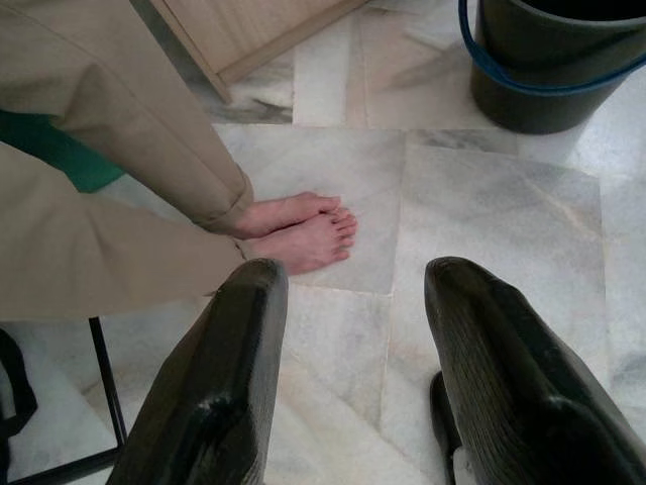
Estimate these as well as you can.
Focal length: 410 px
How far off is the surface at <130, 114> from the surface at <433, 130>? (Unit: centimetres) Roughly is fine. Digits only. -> 52
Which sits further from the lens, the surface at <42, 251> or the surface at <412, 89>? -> surface at <412, 89>
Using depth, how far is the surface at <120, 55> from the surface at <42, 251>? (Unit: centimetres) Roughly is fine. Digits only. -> 20
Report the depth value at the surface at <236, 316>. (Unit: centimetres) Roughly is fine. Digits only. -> 7
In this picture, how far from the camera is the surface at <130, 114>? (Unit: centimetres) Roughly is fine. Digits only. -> 41
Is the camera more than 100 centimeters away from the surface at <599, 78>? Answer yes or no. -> No
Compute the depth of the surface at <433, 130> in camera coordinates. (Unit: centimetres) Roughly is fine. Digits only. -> 75
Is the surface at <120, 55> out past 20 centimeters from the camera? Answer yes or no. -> Yes
